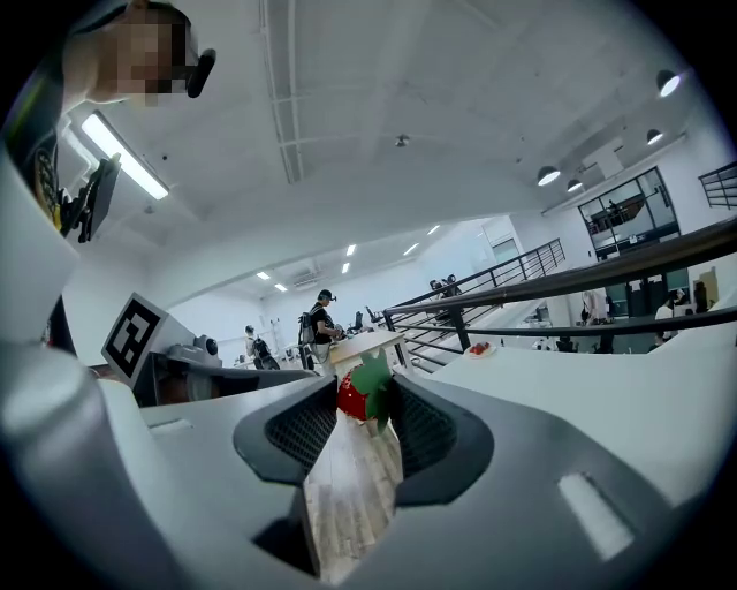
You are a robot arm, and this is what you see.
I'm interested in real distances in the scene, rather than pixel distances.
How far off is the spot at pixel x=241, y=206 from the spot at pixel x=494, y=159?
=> About 17.4 feet.
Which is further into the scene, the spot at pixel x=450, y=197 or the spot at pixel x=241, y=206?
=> The spot at pixel x=450, y=197.
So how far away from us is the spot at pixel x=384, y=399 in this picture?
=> About 0.3 feet.
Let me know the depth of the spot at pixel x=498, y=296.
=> About 2.4 feet.
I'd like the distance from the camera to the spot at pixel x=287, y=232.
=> About 7.6 feet.
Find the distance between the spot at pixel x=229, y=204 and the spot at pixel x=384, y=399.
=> About 10.7 feet.
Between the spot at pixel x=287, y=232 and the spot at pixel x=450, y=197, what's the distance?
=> About 10.1 feet.
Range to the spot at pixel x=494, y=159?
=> About 9.7 feet.
